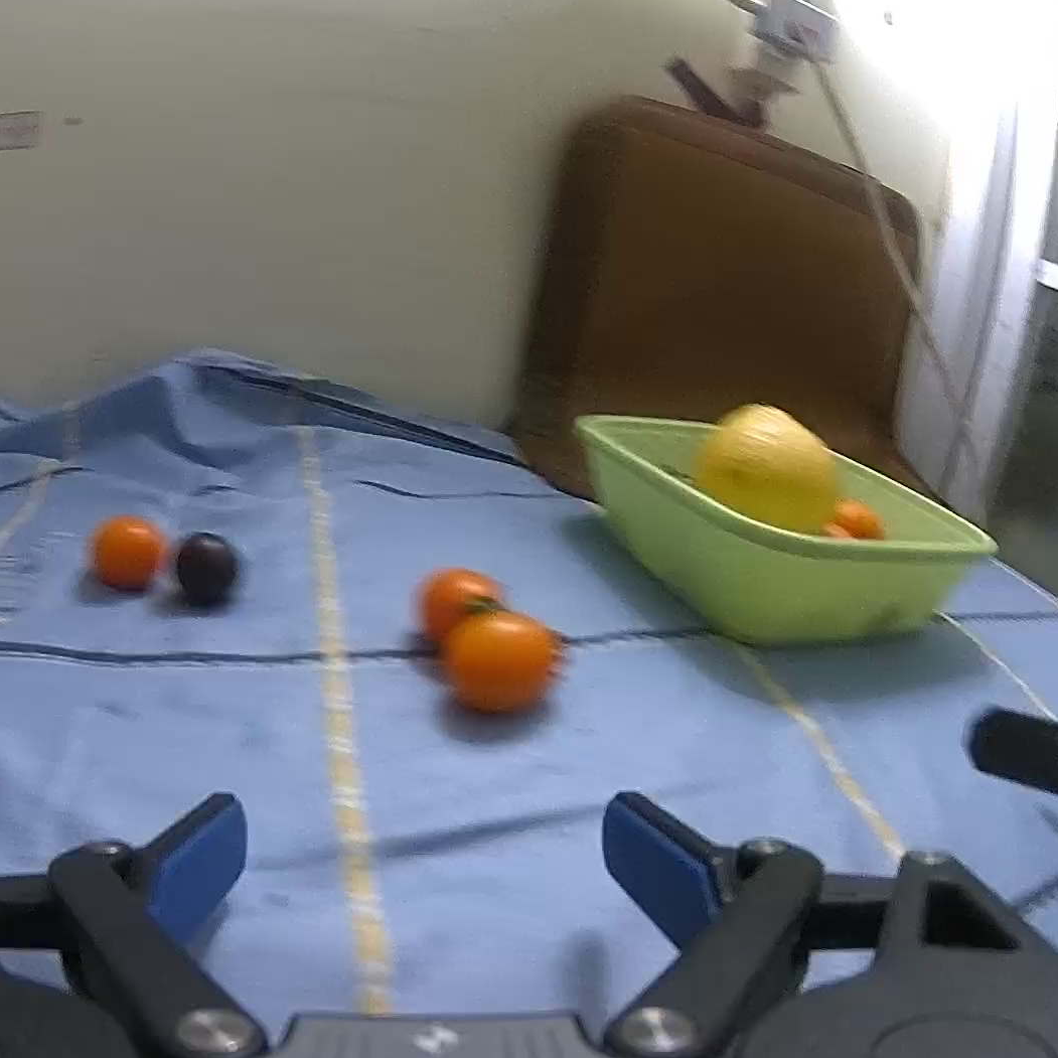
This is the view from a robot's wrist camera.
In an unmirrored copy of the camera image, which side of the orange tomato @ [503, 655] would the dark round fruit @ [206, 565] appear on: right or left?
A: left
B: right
A
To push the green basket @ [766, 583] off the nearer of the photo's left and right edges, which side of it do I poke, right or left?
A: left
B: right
A
